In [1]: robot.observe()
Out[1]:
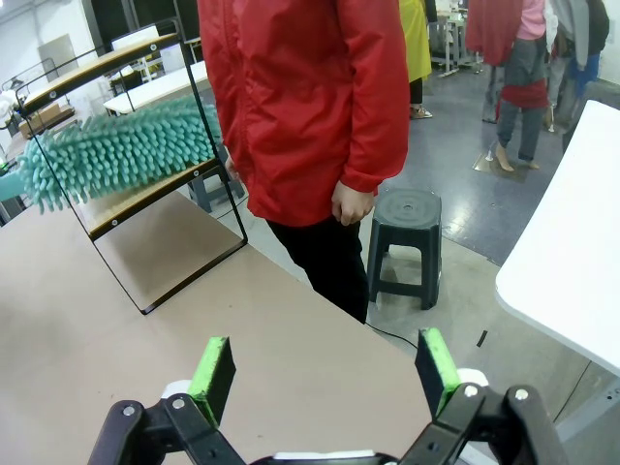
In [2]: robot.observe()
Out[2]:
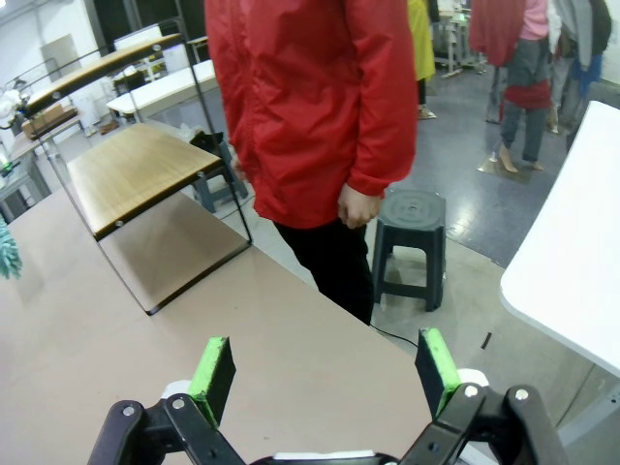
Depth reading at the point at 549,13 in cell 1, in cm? 131.7 centimetres
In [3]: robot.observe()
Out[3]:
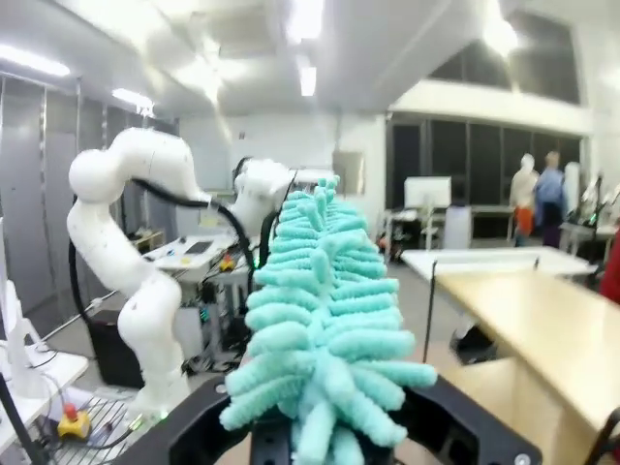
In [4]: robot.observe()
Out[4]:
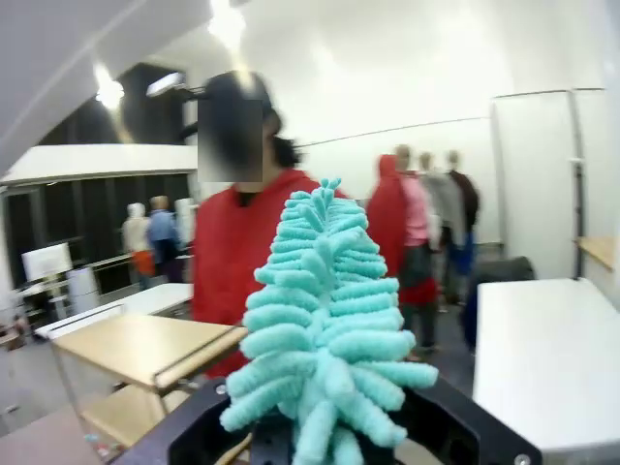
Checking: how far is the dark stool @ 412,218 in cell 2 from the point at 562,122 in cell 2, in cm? 246.9 centimetres
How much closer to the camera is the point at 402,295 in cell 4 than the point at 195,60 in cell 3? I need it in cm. 68.1 centimetres
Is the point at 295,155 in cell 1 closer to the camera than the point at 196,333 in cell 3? yes
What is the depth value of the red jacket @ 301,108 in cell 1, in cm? 56.9 centimetres
